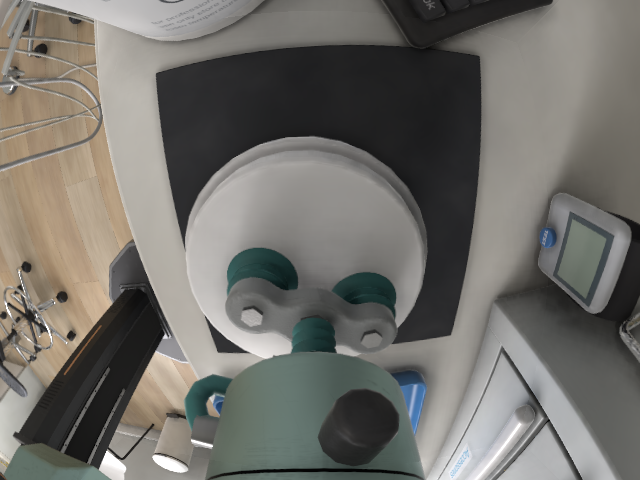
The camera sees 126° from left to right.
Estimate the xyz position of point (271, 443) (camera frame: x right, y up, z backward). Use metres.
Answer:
(-0.009, -0.037, -0.043)

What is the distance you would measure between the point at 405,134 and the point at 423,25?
0.07m

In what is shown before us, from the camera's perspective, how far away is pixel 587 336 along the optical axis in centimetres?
14.6

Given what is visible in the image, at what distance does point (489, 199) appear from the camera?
17.9 cm

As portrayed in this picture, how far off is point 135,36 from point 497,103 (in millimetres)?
238

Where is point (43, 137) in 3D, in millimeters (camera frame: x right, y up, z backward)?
(-1275, 473, -854)

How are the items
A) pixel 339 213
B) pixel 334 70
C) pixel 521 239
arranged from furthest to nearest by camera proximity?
1. pixel 521 239
2. pixel 334 70
3. pixel 339 213

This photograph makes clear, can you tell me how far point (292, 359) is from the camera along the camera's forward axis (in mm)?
62

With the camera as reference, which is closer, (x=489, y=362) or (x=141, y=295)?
(x=489, y=362)

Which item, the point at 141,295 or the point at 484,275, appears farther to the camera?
the point at 141,295

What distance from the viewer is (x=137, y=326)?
0.78 metres

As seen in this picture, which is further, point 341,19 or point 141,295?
point 141,295

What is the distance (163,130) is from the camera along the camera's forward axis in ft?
0.50

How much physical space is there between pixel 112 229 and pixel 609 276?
4.720 ft

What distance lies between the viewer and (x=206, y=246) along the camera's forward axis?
122mm

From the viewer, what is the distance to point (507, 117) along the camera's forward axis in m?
0.16

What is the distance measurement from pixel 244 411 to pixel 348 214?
0.08 meters

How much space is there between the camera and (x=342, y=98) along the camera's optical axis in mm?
150

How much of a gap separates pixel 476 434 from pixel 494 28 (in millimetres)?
362

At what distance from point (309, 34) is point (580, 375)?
27.0 centimetres

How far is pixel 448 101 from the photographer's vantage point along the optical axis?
15.0 centimetres

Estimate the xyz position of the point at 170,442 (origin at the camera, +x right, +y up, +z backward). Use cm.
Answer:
(-95.9, -129.9, -138.4)

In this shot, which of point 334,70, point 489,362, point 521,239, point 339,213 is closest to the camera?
point 339,213
